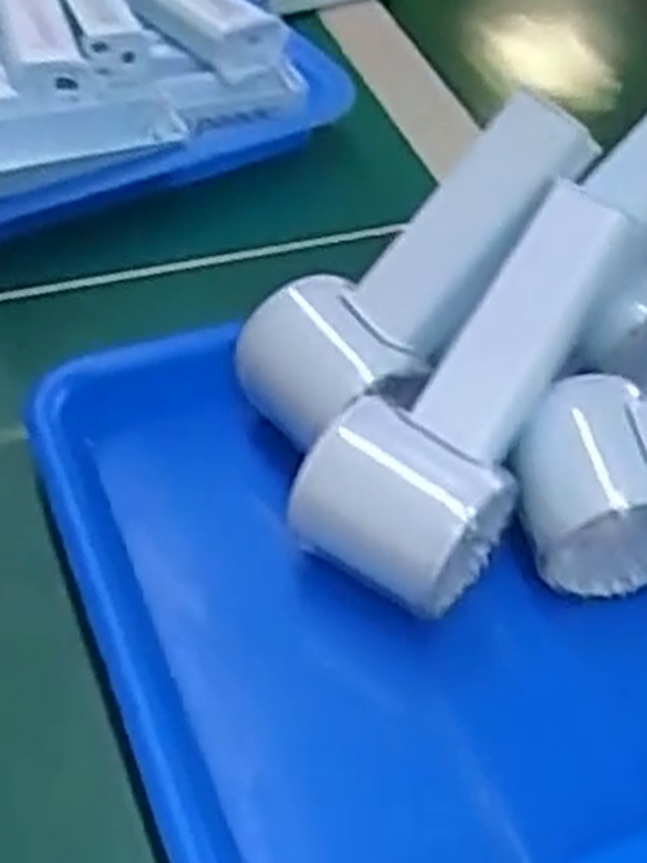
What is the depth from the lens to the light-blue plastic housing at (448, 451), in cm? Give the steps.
Edges: (587, 196), (354, 574)
Real size across the line of sight ≈ 15.0 cm
Size in the image = √((587 - 354)² + (574 - 196)²) = 444 px
Focal length ≈ 1180 px
Distance = focal length × real size / size in the image = 1180 × 15.0 / 444 = 39.9 cm
